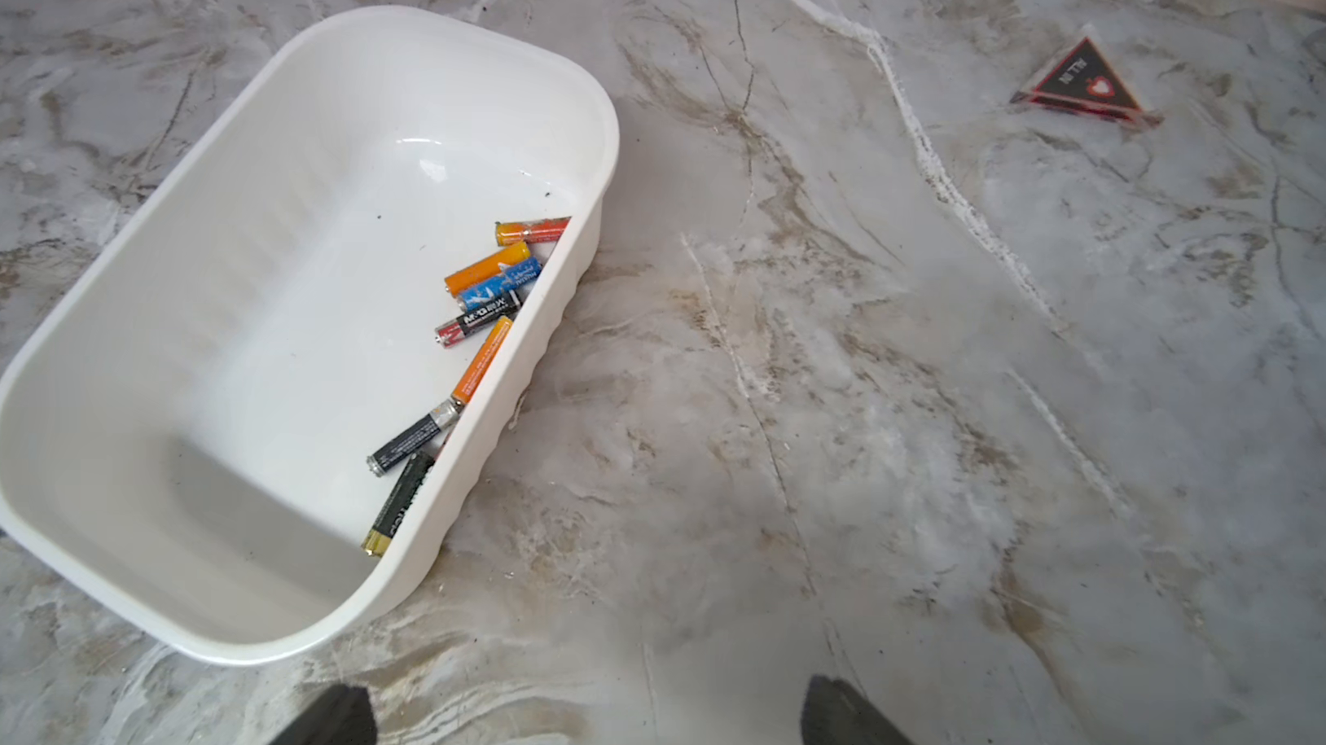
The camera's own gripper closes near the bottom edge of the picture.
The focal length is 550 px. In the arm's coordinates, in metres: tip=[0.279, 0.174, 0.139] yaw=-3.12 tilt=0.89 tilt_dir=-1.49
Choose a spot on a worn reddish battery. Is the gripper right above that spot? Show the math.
Worn reddish battery: pixel (539, 232)
Going straight down, the gripper lands at: (615, 684)
Error right in the picture ≈ -0.035 m
Error up in the picture ≈ 0.189 m
Picture right, in the arm's axes = (cos(yaw), sin(yaw)) = (cos(-3.12), sin(-3.12)) = (-1.000, -0.022)
Picture up, in the arm's axes = (-sin(yaw), cos(yaw)) = (0.022, -1.000)
Move = error right × picture right + error up × picture up = -0.035 × (-1.000, -0.022) + 0.189 × (0.022, -1.000) = (0.039, -0.188) m
New position = tip + move = (0.279, 0.174) + (0.039, -0.188) = (0.318, -0.014) m
Length of the move = √(0.039² + (-0.188)²) = 0.192 m
Lined up (within 0.02 m)? 0.192 ≥ 0.02, so no
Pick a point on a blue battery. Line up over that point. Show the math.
Blue battery: pixel (468, 300)
Going straight down, the gripper lands at: (615, 684)
Error right in the picture ≈ -0.067 m
Error up in the picture ≈ 0.152 m
Picture right, in the arm's axes = (cos(yaw), sin(yaw)) = (cos(-3.12), sin(-3.12)) = (-1.000, -0.022)
Picture up, in the arm's axes = (-sin(yaw), cos(yaw)) = (0.022, -1.000)
Move = error right × picture right + error up × picture up = -0.067 × (-1.000, -0.022) + 0.152 × (0.022, -1.000) = (0.070, -0.151) m
New position = tip + move = (0.279, 0.174) + (0.070, -0.151) = (0.349, 0.023) m
Length of the move = √(0.070² + (-0.151)²) = 0.166 m
Lined up before moving (within 0.02 m)? 0.166 ≥ 0.02, so no
